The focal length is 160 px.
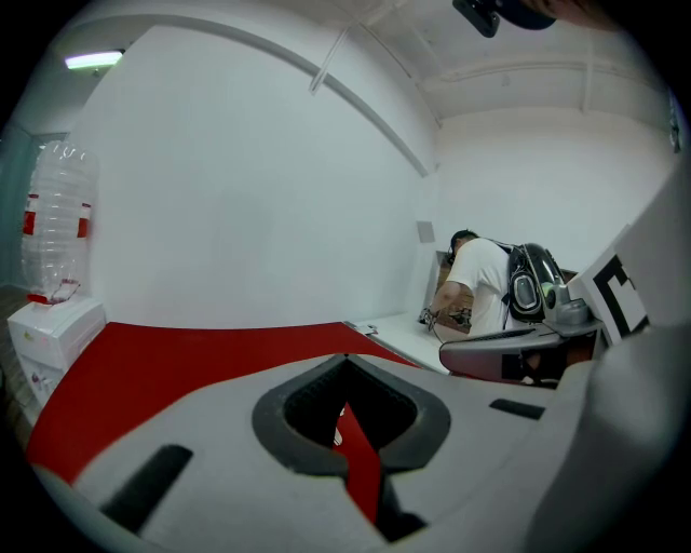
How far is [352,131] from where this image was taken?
0.799 meters

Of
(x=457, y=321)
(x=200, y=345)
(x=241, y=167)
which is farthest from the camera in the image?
(x=457, y=321)

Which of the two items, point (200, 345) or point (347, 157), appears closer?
point (200, 345)

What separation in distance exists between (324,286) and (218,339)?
1.824 ft

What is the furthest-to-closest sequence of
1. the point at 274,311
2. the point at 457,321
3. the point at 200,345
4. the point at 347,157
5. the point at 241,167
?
the point at 457,321 → the point at 347,157 → the point at 274,311 → the point at 241,167 → the point at 200,345

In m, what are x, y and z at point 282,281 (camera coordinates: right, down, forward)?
(-0.293, 0.026, 0.719)

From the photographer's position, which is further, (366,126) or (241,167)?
(366,126)

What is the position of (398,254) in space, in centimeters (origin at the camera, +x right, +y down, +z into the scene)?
(44.2, -18.0, 132.2)

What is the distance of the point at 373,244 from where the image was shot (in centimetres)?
108.5

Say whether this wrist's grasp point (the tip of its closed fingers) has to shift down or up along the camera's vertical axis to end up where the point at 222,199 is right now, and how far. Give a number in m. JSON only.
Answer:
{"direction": "up", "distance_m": 0.341}

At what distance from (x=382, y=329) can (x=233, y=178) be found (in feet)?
3.630

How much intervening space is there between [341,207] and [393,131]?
0.791 m

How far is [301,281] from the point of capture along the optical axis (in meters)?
0.785

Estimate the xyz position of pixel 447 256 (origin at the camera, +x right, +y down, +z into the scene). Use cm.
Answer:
(107.3, -20.5, 156.1)

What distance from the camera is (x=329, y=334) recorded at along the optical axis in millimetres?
804

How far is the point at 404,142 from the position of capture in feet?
3.419

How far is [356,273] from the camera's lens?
1.030 metres

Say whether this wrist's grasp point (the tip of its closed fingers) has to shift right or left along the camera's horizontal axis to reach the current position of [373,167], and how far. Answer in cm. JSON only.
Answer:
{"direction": "right", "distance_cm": 17.0}

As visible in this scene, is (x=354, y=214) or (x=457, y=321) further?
(x=457, y=321)

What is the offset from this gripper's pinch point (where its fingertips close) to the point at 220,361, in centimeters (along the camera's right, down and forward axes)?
(-40.0, 21.5, 29.2)

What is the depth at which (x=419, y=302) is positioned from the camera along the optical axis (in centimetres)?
154.1

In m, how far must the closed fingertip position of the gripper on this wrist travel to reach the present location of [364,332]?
0.851

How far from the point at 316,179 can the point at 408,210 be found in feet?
3.007

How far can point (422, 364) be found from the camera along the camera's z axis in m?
0.676

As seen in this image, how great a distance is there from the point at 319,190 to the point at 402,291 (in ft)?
3.682

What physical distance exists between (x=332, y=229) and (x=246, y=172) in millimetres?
483

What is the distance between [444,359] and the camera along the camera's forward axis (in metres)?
0.123
